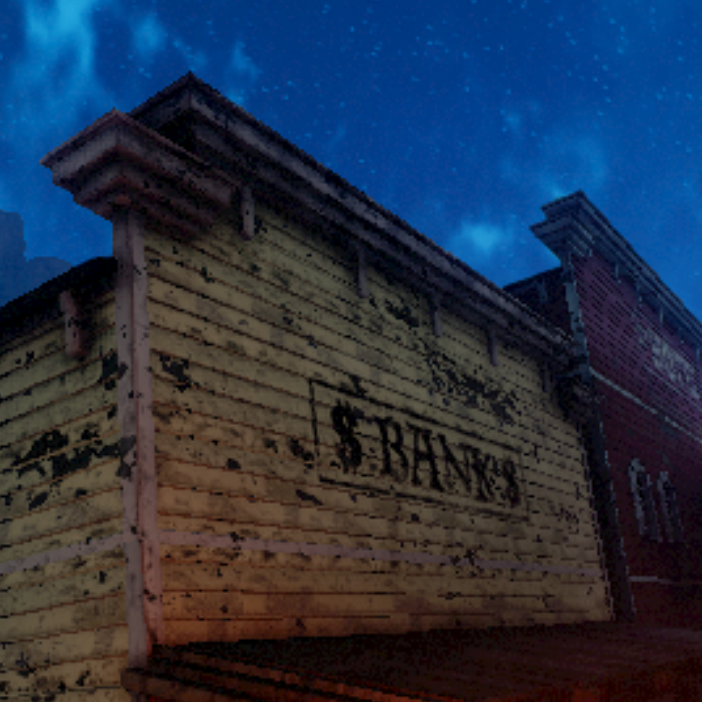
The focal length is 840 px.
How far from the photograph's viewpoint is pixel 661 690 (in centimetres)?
721

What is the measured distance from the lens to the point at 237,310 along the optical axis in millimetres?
7551

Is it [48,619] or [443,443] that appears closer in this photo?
[48,619]

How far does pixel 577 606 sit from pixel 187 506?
805 centimetres

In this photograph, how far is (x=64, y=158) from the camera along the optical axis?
6792mm

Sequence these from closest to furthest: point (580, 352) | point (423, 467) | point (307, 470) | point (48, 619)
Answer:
point (48, 619), point (307, 470), point (423, 467), point (580, 352)

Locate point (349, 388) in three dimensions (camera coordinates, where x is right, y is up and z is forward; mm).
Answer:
(-22, -426, 8723)

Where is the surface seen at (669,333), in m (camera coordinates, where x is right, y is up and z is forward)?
(8.72, 0.36, 23.55)

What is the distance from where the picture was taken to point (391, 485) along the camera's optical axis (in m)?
8.88

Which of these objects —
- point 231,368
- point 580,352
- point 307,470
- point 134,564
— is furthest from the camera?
point 580,352

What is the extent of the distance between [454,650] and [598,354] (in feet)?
37.3

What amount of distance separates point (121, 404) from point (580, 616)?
344 inches

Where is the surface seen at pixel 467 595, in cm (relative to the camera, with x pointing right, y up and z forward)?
(136, -289, 957)

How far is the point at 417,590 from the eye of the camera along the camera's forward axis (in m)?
8.67

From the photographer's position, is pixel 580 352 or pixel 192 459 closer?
pixel 192 459

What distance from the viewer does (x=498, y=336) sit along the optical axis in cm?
1250

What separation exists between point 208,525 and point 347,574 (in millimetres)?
1862

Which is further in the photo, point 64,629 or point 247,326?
point 247,326

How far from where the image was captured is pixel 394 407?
9.38 meters

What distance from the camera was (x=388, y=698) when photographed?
14.5ft

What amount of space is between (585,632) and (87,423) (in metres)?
6.99

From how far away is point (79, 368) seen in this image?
6670mm

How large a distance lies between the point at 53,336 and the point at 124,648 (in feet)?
8.87
